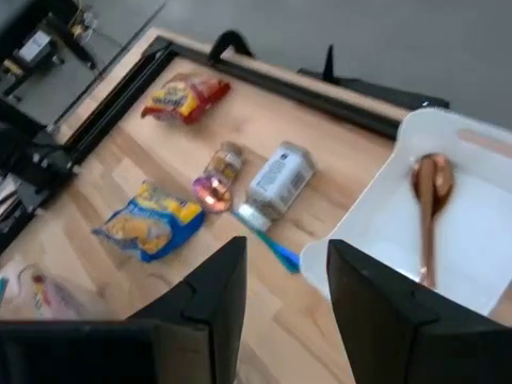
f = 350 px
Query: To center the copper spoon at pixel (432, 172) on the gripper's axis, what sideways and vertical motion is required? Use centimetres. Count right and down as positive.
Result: +16.8, +4.7
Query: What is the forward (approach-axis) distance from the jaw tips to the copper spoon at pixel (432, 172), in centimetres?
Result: 24.2
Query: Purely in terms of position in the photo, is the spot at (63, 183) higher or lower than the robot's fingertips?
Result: higher
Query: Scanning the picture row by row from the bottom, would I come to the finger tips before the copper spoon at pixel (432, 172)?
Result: yes
